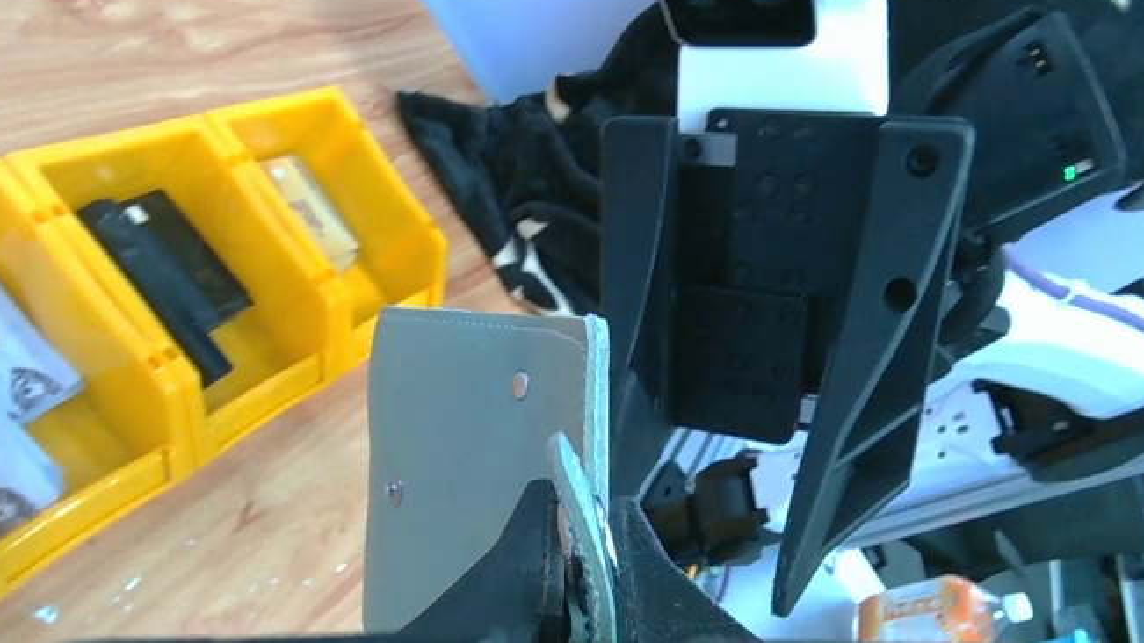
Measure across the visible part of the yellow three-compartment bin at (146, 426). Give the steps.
True span ~ 18.1 cm
Edges: (11, 155), (210, 460)
Apparent span = sqrt((210 - 11)**2 + (460 - 155)**2) = 364 px
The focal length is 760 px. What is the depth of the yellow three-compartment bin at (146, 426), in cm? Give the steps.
Distance from the camera = focal length * true span / apparent span = 760 * 18.1 / 364 = 37.8 cm
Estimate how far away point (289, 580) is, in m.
0.478
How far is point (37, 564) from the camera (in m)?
0.358
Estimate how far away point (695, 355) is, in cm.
23.4
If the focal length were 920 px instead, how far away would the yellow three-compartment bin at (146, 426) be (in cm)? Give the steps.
Distance from the camera = focal length * true span / apparent span = 920 * 18.1 / 364 = 45.7 cm
